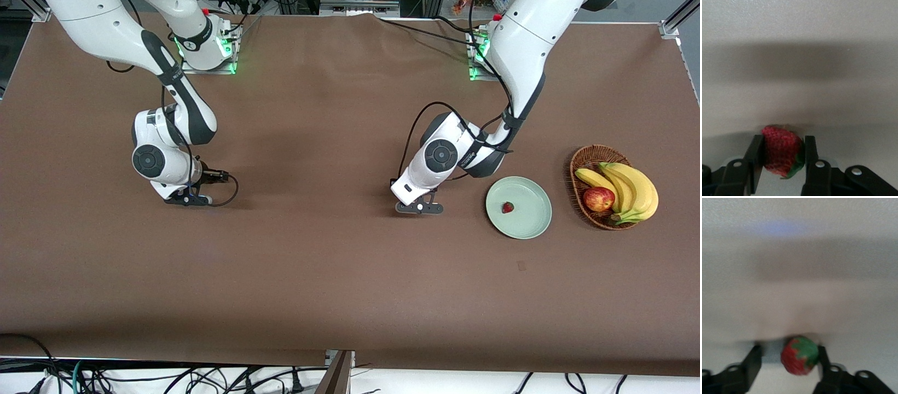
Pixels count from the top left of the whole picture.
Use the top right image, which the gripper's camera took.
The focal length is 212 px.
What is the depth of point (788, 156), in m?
0.142
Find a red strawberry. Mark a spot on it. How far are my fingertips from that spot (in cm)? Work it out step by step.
Where the fingertips would meet: pixel (783, 148), depth ≈ 16.4 cm
Red strawberry: pixel (779, 152), depth ≈ 14.3 cm
Ahead = object depth − fingertip depth = 14.3 − 16.4 = -2.1 cm
Right of the fingertips ≈ -0.2 cm
Down from the fingertips ≈ -0.5 cm
Total distance = √(ahead² + right² + down²) = √((-2.1)² + (-0.2)² + (-0.5)²) = 2.2 cm
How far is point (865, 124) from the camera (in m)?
0.165
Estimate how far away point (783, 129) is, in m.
0.154
